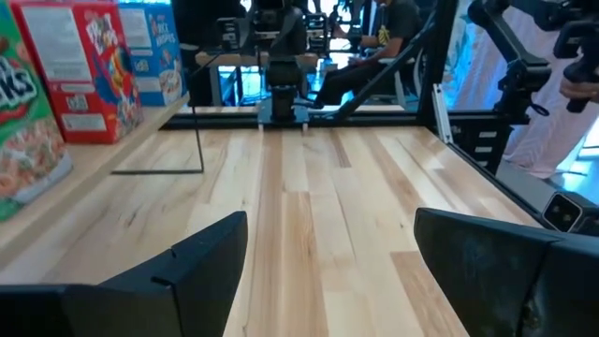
[request] Looking at the image, does the red box near (71, 29) sit to the right of the end effector? Write 1 for yes and 0 for no.
[reply] 0
[request] camera image wise should i go up or down to be aiming at the red box near (71, 29)
[reply] Up
[request] Could you work out how far sideways the hand has to go to line up with the blue box near (146, 18)?
[reply] 19.4 cm to the left
[request] 8 cm forward along the gripper axis — would that still leave it short of the red box near (71, 29)? Write 1 for yes and 0 for no.
[reply] 1
[request] How much more forward travel do the fingers need to be level with the blue box near (146, 18)?
[reply] 29.4 cm
